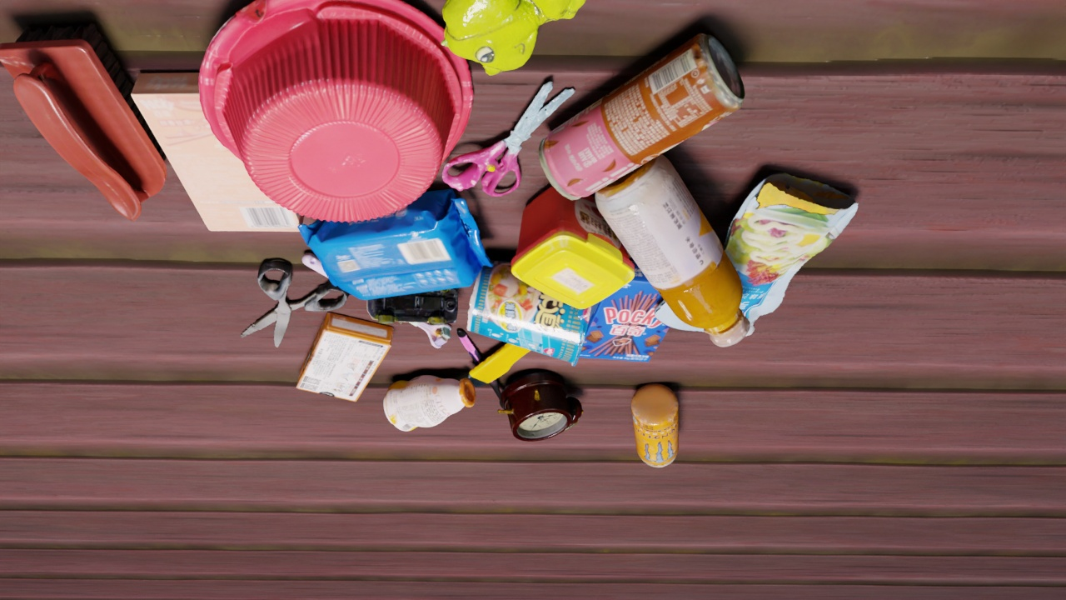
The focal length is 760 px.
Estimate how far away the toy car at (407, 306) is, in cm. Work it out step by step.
Endpoints: (369, 315), (458, 304)
Actual size ≈ 9.0 cm
Size in the image = √((458 - 369)² + (315 - 304)²) = 90 px
Depth = focal length × actual size / size in the image = 760 × 9.0 / 90 = 76.0 cm
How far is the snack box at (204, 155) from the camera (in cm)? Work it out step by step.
Endpoints: (145, 72), (258, 231)
Actual size ≈ 15.5 cm
Size in the image = √((258 - 145)² + (231 - 72)²) = 195 px
Depth = focal length × actual size / size in the image = 760 × 15.5 / 195 = 60.4 cm
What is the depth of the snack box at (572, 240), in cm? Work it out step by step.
Endpoints: (521, 223), (634, 276)
Actual size ≈ 10.8 cm
Size in the image = √((634 - 521)² + (276 - 223)²) = 125 px
Depth = focal length × actual size / size in the image = 760 × 10.8 / 125 = 65.7 cm
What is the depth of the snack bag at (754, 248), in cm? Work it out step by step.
Endpoints: (822, 183), (695, 332)
Actual size ≈ 17.9 cm
Size in the image = √((822 - 695)² + (332 - 183)²) = 196 px
Depth = focal length × actual size / size in the image = 760 × 17.9 / 196 = 69.4 cm
